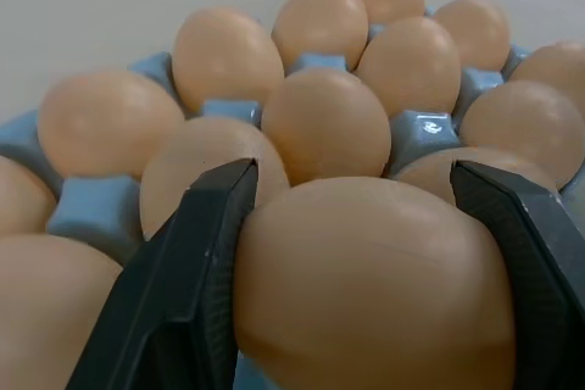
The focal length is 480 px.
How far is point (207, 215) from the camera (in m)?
0.072
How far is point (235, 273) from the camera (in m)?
0.077
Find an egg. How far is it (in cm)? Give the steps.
Position in the image: (372, 302)
Edge pixels: (234, 306), (511, 306)
Apparent span = 511 - 234 = 277 px
Physical span ≈ 4.2 cm
Distance = focal length · physical span / apparent span = 480 · 4.2 / 277 = 7.3 cm
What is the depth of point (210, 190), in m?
0.079
